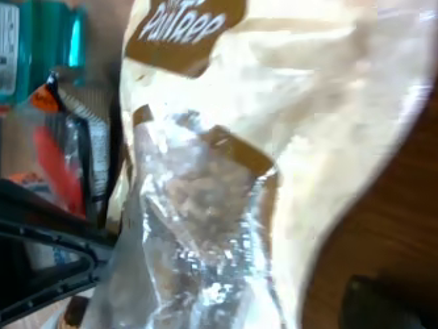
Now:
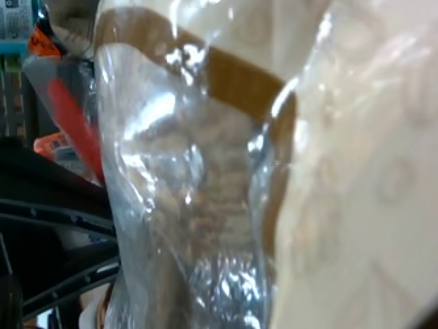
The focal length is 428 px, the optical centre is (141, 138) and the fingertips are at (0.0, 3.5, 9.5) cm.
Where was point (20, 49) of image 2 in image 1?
[0, 97]
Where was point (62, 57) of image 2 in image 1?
[59, 112]
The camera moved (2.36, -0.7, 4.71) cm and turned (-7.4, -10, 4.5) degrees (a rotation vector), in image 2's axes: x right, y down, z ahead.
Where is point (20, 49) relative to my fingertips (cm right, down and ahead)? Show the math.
Same point in image 1: (0, 97)
Lens distortion: small
With the camera's turn undone = (0, 97) rotated by (7.4, 10, -4.5) degrees = (72, 51)
Shift in x = 72 - 20 = 52 px
Pixels from centre = 72 - 141 = -69 px
Depth = (focal length × move right - pixels from centre × move ahead) / shift = (428 × 2.36 - (-69) × 4.71) / 52 = (1010.08 - (-324.99)) / 52 = 1335.07 / 52 = 25.7 cm
Right of the camera = (x - centre x) × depth / focal length = (20 - 141) × 25.7 / 428 = -7.3 cm
Down from the camera = (y - centre y) × depth / focal length = (49 - 138) × 25.7 / 428 = -5.3 cm
From the fingertips = (right, down, depth) - fingertips = (-7.3, -5.3, 25.7) - (0.0, 3.5, 9.5) = (-7.3, -8.8, 16.2) cm
Between the fingers? no
